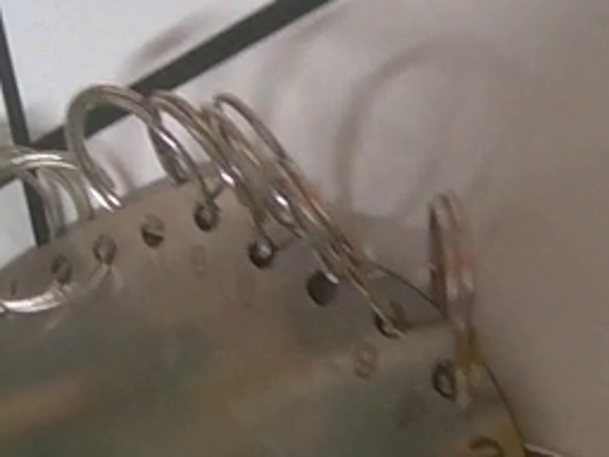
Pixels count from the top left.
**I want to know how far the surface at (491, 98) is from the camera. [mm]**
101 millimetres

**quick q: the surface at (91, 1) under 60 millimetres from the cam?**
no

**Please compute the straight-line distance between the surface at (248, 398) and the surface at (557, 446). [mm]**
40 millimetres

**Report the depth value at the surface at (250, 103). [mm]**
121 millimetres

